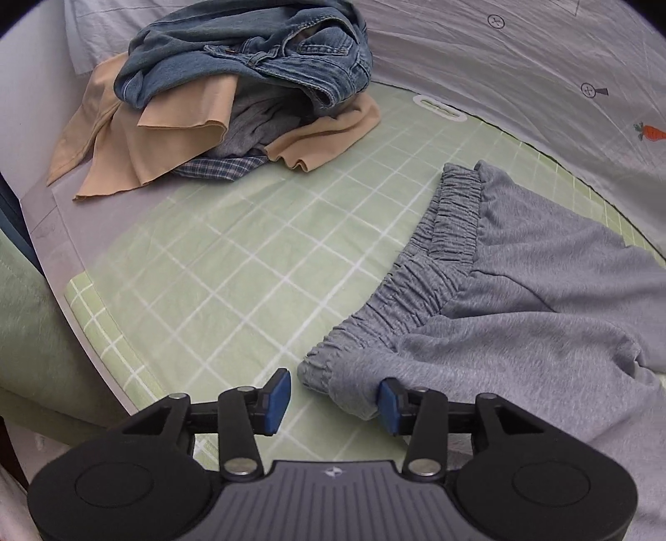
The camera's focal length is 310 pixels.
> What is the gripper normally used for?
It is used to grasp, hold and move objects.
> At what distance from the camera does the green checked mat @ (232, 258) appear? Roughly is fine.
10 inches
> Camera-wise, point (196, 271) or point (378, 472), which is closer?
point (378, 472)
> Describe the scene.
A grey garment with a gathered elastic band lies on a green mat with a white grid pattern, close to a black gripper with blue pads. Behind it is a pile of clothes, including blue denim and tan and grey fabric. A pale cloth with small printed designs, including a carrot, is at the back.
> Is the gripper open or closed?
Open.
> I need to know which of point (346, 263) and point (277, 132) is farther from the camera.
point (277, 132)
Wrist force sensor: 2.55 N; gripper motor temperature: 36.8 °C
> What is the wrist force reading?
The wrist force reading is 2.55 N.
